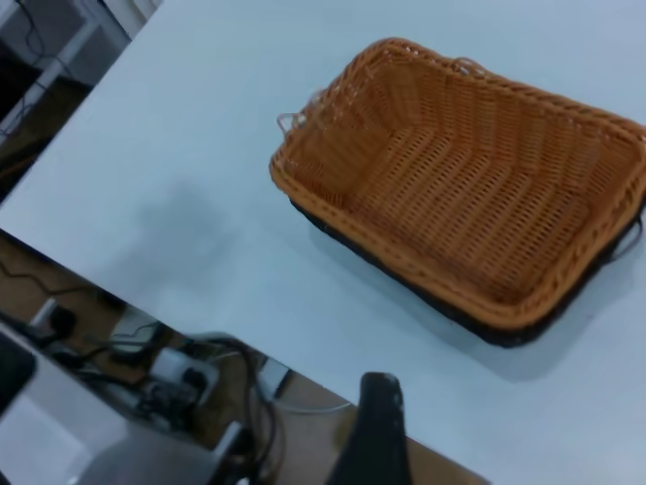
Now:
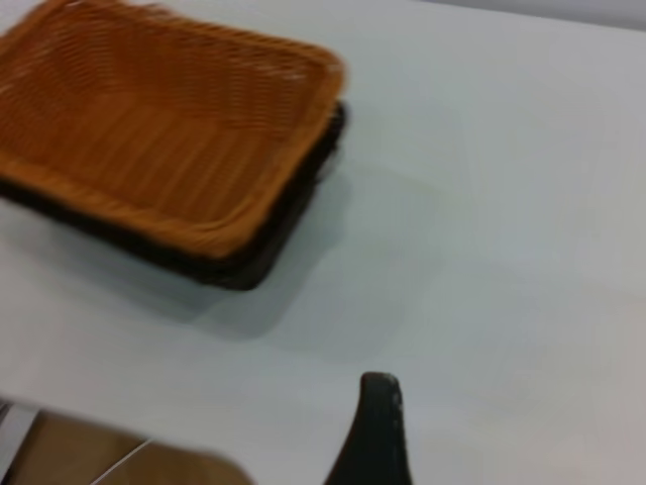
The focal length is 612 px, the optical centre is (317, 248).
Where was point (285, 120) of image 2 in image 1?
[581, 177]
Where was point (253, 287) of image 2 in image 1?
[528, 343]
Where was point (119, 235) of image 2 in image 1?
[415, 290]
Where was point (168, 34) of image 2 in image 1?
[473, 88]
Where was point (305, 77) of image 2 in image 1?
[612, 147]
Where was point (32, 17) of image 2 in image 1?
[354, 67]
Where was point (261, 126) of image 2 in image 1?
[555, 177]
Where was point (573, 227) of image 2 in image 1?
out of view
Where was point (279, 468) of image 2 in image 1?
out of view
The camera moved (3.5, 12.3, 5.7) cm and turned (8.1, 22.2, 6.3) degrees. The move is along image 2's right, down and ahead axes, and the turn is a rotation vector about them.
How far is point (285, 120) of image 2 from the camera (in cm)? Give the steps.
In image 1: (581, 177)
Lens distortion: small
Without the rotation = (581, 177) rotated by (-8.1, -22.2, -6.3) degrees = (324, 253)
Disparity in y = 253 − 120 = 133 px
Pixels from centre = 253 − 248 = 5 px
Depth = (focal length × move down − pixels from centre × move ahead) / disparity = (612 × 12.3 − 5 × 5.7) / 133 = (7527.6 − 28.5) / 133 = 7499.1 / 133 = 56.4 cm
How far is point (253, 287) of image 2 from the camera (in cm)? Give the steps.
In image 1: (528, 343)
Lens distortion: small
Without the rotation = (528, 343) rotated by (-8.1, -22.2, -6.3) degrees = (299, 416)
Disparity in y = 416 − 287 = 129 px
Pixels from centre = 416 − 248 = 168 px
Depth = (focal length × move down − pixels from centre × move ahead) / disparity = (612 × 12.3 − 168 × 5.7) / 129 = (7527.6 − 957.6) / 129 = 6570 / 129 = 50.9 cm
